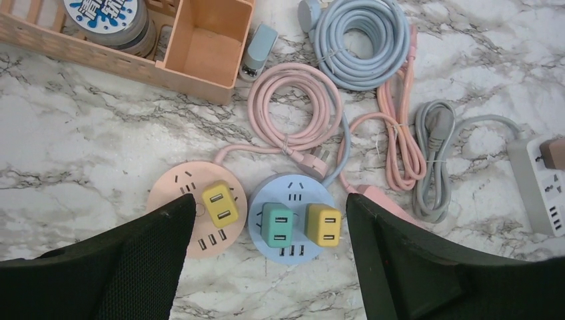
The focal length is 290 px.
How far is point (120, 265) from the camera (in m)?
0.080
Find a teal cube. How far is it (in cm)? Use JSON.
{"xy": [278, 226], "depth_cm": 29.1}
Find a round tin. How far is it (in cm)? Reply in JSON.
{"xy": [107, 16], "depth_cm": 25.2}
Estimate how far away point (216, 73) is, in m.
0.344
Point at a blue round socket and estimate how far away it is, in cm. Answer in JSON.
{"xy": [294, 193], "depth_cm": 34.2}
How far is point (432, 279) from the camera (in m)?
0.067
